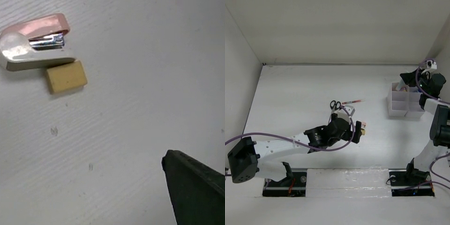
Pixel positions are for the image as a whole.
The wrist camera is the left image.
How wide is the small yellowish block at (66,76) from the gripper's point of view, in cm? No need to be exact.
2 cm
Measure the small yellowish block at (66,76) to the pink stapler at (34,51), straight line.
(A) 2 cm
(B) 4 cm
B
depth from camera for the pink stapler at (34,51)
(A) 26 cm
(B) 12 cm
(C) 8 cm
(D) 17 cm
A
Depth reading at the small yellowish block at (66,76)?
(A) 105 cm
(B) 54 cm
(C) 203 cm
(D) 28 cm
D
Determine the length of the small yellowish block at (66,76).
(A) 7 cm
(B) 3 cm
B
